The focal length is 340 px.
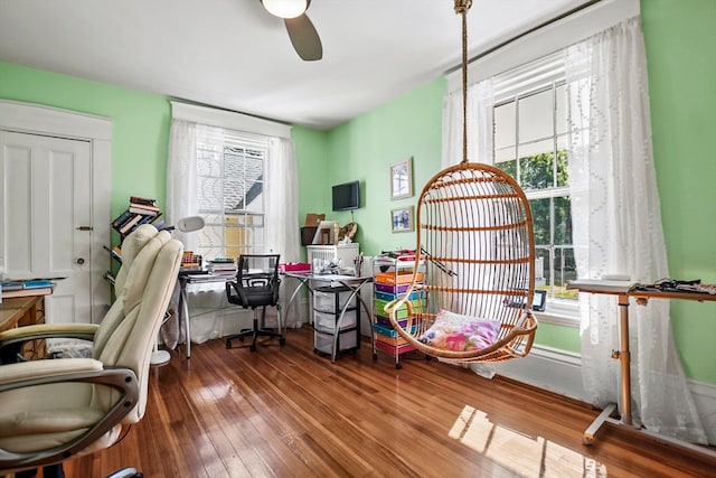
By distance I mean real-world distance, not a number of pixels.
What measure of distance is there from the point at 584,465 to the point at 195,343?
3.54 meters

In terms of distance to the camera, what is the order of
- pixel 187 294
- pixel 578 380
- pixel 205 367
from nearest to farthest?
pixel 578 380
pixel 205 367
pixel 187 294

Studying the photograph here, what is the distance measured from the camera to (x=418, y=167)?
11.5 feet

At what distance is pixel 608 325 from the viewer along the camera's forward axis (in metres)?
2.11

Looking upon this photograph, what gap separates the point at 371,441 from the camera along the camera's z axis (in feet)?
5.99

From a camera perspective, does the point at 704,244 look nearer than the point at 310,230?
Yes

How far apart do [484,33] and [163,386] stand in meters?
3.64

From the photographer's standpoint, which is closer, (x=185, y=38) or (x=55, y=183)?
(x=185, y=38)

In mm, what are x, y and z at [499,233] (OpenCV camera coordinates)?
(1059, -42, 2551)

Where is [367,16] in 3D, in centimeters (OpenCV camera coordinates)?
(7, -156, 239)

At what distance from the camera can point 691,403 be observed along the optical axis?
6.08 ft

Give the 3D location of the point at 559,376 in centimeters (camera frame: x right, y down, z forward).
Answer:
(143, 98, 242)

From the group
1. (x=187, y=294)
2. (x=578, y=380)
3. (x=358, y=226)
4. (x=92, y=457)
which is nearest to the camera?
(x=92, y=457)

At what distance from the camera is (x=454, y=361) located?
1.71 meters

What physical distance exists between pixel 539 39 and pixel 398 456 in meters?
2.93

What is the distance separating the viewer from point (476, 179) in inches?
86.7

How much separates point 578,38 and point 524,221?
54.1 inches

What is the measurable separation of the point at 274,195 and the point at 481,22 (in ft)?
9.62

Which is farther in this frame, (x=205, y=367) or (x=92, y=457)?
(x=205, y=367)

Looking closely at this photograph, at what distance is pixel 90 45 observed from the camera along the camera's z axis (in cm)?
273

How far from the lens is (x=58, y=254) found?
126 inches

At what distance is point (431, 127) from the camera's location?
133 inches

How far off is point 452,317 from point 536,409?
2.62ft
